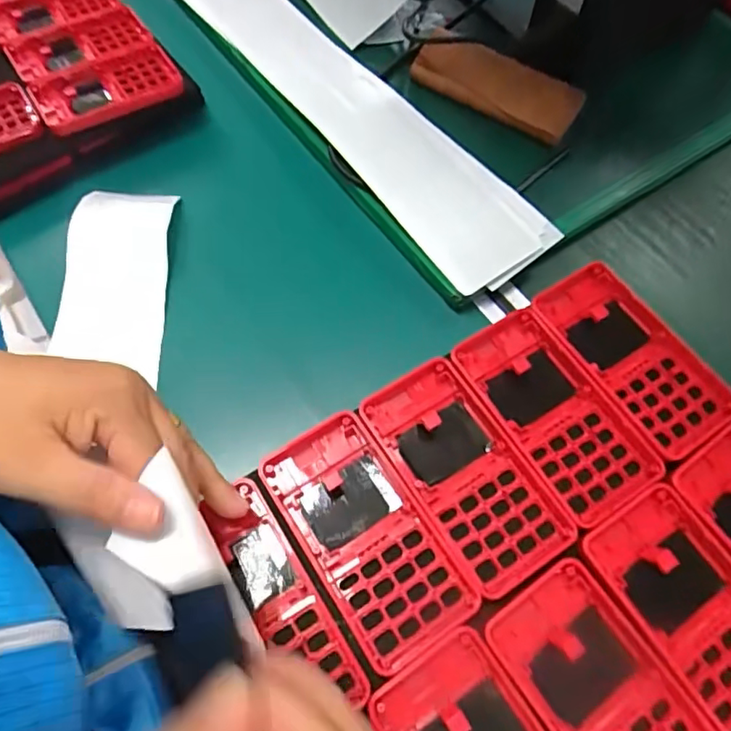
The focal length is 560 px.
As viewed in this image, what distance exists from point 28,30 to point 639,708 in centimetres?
73.2

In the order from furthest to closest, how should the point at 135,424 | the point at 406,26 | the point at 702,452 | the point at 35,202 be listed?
the point at 406,26, the point at 35,202, the point at 702,452, the point at 135,424

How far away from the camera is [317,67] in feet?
2.05

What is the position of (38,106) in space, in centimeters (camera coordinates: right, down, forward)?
(-29.3, -23.2, 50.6)

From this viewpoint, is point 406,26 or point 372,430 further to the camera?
point 406,26

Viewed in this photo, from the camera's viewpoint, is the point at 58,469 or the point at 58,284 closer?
the point at 58,469

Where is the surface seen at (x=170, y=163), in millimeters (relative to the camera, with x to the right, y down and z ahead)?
(-185, -191, 534)

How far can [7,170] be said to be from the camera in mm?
495

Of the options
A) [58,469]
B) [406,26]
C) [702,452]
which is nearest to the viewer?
[58,469]

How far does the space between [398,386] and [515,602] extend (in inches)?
5.04

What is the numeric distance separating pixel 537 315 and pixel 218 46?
0.49 metres

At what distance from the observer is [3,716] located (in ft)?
0.54

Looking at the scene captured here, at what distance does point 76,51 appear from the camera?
54.7 cm

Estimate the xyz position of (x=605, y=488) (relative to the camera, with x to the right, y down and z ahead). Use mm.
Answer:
(132, 68, 312)

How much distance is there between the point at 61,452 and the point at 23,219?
380 mm

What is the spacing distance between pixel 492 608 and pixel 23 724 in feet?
0.64

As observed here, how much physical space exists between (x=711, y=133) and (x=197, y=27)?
0.56 meters

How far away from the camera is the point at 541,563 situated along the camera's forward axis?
0.29 m

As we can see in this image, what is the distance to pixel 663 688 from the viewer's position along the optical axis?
0.27 meters

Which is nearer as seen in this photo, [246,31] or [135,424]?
[135,424]

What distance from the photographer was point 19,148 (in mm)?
493

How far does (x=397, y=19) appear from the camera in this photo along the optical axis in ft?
1.89

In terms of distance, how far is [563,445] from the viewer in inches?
12.65
